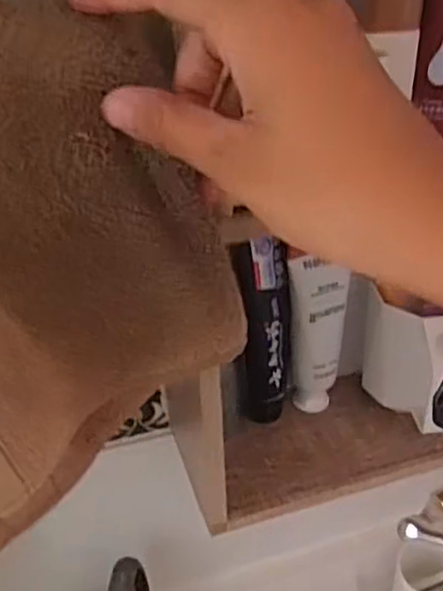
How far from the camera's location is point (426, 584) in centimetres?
67.2

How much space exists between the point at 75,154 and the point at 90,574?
0.46 metres

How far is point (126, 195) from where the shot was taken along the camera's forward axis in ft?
0.86

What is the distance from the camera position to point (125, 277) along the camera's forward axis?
27.9cm

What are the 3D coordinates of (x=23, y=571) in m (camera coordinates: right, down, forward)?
(-0.171, 0.238, 0.571)

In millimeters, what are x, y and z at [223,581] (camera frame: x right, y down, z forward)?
(1, 289, 652)

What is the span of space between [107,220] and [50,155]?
3.2 cm

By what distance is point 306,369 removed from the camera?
495 millimetres

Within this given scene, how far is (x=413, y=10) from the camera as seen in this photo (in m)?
0.38

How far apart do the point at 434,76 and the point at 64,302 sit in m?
0.26

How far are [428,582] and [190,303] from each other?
0.54 m

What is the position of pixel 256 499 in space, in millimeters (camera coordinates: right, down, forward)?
(25, 143, 459)

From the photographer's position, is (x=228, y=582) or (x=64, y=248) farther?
(x=228, y=582)

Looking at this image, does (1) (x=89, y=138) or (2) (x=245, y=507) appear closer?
(1) (x=89, y=138)

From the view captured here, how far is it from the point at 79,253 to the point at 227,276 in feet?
0.21

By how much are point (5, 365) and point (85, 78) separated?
0.336 ft

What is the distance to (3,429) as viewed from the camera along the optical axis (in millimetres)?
241

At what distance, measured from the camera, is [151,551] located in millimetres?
614

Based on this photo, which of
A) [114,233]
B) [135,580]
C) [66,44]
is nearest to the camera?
[66,44]

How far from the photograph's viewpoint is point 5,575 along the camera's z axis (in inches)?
22.19

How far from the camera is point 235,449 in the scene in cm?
49.6

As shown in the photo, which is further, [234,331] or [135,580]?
[135,580]

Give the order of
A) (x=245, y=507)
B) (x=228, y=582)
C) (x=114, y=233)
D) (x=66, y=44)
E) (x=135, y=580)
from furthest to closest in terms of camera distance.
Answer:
(x=228, y=582) > (x=135, y=580) > (x=245, y=507) > (x=114, y=233) > (x=66, y=44)
